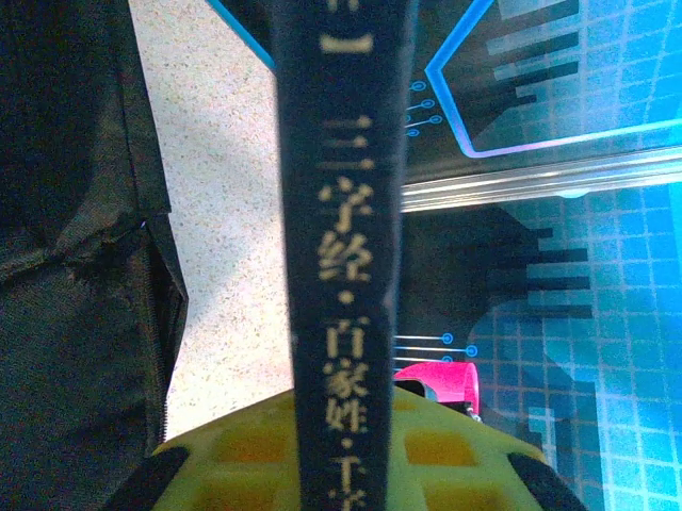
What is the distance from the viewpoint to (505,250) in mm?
681

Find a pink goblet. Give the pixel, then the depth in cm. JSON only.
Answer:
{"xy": [441, 381], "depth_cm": 45.4}

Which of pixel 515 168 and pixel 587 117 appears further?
pixel 515 168

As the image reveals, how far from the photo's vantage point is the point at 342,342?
46 millimetres

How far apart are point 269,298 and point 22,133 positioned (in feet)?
0.90

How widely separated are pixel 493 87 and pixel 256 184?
1.029 ft

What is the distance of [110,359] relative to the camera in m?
0.20

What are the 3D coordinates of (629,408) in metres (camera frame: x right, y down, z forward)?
(0.383, 0.204, 0.545)

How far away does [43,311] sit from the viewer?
18.3cm

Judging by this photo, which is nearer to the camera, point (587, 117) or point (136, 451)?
point (136, 451)

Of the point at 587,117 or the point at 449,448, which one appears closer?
the point at 449,448

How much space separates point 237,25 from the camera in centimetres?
42.1

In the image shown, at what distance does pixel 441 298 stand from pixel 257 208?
409mm

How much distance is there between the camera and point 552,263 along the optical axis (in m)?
0.64

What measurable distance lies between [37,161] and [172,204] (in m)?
0.15

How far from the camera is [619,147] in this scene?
59.2cm

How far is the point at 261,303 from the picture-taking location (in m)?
0.41

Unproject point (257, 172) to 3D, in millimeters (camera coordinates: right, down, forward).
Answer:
(-85, -83, 419)
